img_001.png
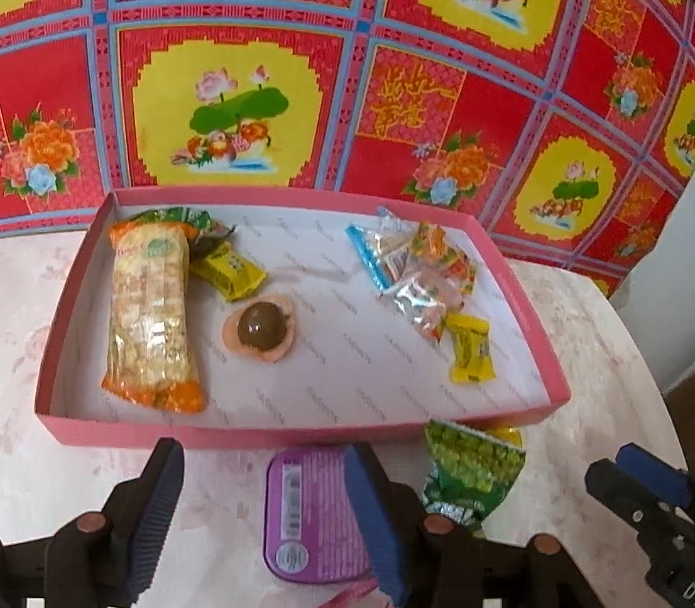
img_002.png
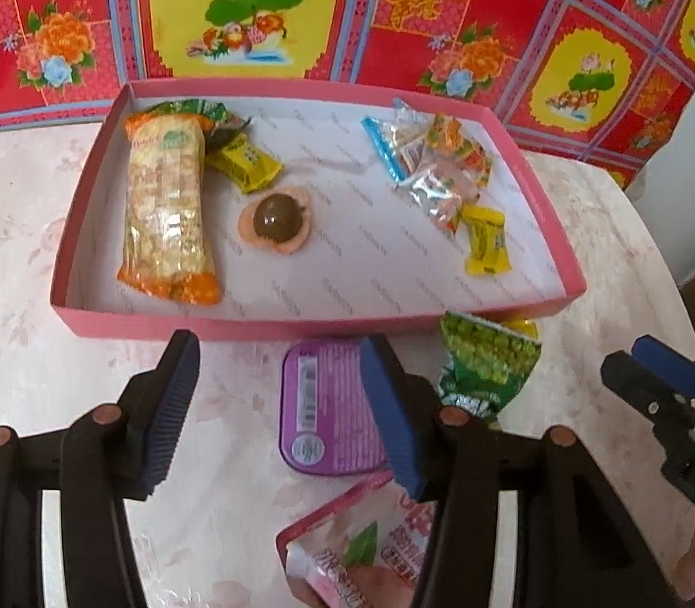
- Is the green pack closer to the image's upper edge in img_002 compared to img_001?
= yes
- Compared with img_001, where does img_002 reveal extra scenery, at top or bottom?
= bottom
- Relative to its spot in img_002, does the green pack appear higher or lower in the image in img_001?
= lower
